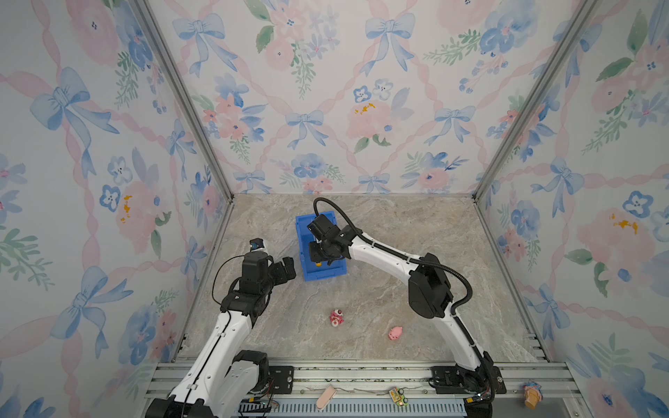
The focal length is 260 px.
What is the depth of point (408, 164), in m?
1.133
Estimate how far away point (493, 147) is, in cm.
105.1
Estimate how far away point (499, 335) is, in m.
0.837
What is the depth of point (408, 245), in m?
1.056
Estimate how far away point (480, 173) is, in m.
1.167
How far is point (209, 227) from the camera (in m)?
1.102
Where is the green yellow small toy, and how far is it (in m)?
(396, 393), 0.712 m
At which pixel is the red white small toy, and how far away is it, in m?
(336, 318), 0.829 m
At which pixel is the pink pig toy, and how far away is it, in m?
(395, 333), 0.823 m
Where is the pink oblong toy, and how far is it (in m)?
(328, 394), 0.711 m
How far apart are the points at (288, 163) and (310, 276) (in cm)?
50.9
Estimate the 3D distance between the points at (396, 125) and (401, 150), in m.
0.114
